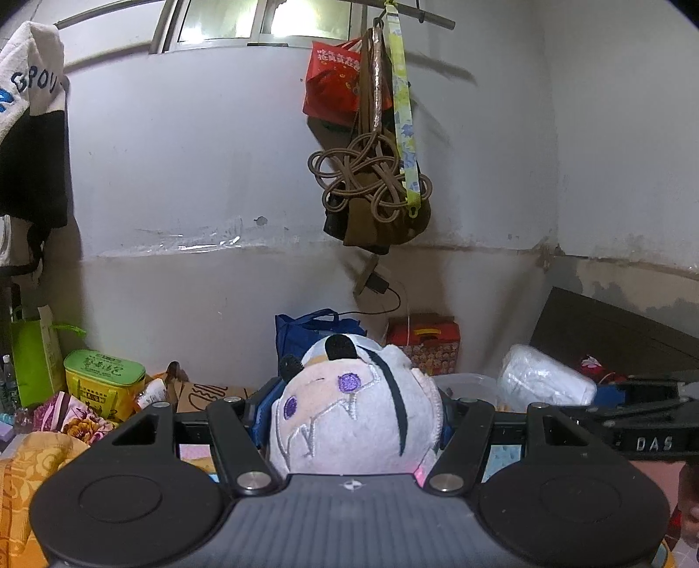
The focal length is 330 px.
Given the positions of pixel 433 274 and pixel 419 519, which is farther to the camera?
pixel 433 274

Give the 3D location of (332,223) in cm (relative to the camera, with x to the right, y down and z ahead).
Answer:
(-4.0, -21.0, 77.3)

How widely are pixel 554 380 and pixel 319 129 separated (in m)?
0.935

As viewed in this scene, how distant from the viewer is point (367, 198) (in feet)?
2.421

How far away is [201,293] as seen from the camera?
90.8 cm

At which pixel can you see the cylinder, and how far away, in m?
(542, 385), 0.179 m

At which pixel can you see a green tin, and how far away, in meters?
(104, 376), 0.747 meters

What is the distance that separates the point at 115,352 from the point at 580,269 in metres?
1.752

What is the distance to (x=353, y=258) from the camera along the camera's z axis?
100.5 centimetres

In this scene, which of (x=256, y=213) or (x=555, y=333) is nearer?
(x=256, y=213)

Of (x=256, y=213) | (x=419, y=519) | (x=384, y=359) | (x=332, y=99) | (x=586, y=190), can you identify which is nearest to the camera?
(x=419, y=519)

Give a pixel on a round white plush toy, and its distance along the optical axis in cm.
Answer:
(350,415), 9.2 cm

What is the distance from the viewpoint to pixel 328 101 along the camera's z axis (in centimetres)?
70.6

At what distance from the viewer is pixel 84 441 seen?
1.941 ft

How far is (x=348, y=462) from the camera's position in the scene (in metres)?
0.087

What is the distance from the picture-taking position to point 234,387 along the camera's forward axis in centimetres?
100.7

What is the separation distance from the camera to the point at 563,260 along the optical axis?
1.158 m

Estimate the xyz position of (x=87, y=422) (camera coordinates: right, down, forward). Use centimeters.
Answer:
(-71.0, 30.5, 63.1)

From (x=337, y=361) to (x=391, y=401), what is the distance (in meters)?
0.024

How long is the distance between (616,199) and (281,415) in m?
1.346

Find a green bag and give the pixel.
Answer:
(33, 354)
